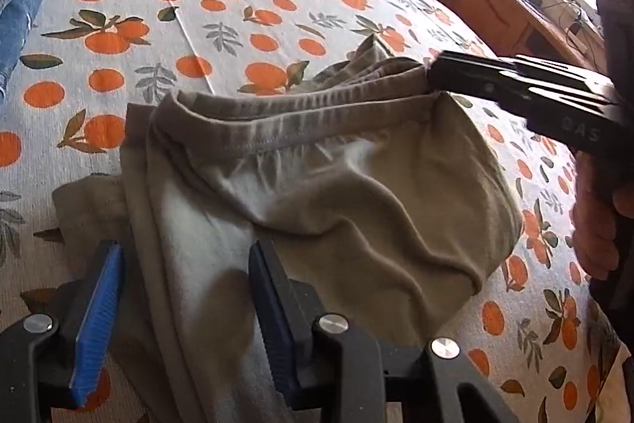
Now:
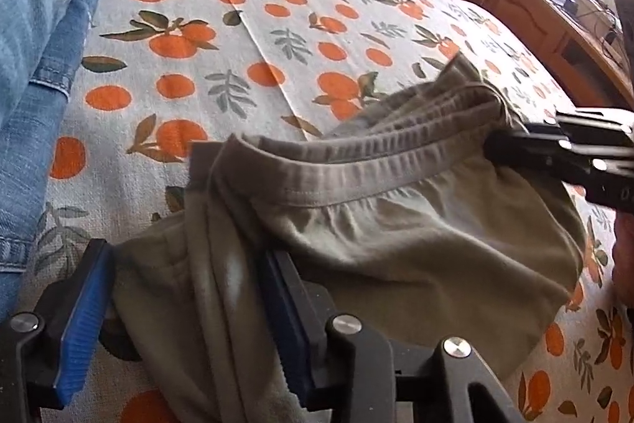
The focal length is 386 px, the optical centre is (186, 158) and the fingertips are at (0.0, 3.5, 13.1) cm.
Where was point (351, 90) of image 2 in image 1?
[279, 79]
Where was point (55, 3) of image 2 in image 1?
out of view
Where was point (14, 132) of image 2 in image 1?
out of view
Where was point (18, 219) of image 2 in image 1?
out of view
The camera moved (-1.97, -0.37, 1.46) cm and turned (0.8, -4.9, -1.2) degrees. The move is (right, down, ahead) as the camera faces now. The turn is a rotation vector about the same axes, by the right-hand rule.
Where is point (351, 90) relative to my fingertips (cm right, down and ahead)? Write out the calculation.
Match in image 1: (279, 79)
Lens distortion: too large to triangulate
Depth by eye ≈ 20.9 cm
Right of the camera ≈ 9.7 cm
Down from the camera ≈ -3.9 cm
From the fingertips = (right, down, depth) - fingertips = (9.7, -3.9, 20.9) - (0.0, 3.5, 13.1) = (9.7, -7.4, 7.8) cm
If I closed now, would that point be between the fingertips? no
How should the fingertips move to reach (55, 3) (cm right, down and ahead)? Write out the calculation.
Match in image 1: out of view, so can't triangulate
Depth by eye ≈ 11.8 cm
Right of the camera ≈ -4.4 cm
Down from the camera ≈ -5.2 cm
From the fingertips = (right, down, depth) - fingertips = (-4.4, -5.2, 11.8) - (0.0, 3.5, 13.1) = (-4.4, -8.7, -1.3) cm
If I closed now, would that point be between the fingertips? no
